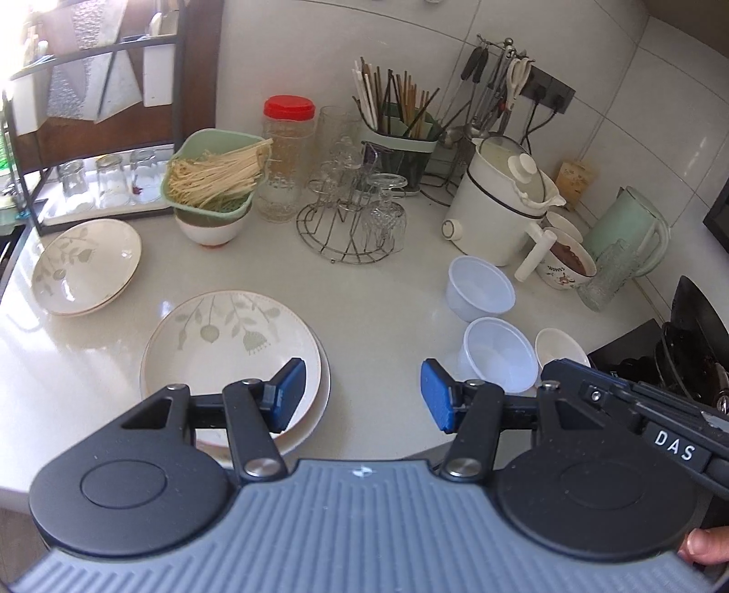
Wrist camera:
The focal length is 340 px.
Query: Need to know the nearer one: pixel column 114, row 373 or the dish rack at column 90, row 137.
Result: pixel column 114, row 373
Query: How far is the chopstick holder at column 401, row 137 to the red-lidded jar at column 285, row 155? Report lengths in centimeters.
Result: 22.8 cm
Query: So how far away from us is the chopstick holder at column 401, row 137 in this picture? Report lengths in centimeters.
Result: 58.9 cm
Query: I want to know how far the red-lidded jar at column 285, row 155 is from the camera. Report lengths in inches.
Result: 19.2 in
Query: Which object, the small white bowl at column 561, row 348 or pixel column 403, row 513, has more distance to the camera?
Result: the small white bowl at column 561, row 348
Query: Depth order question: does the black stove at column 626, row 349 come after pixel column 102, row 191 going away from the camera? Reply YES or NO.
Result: YES
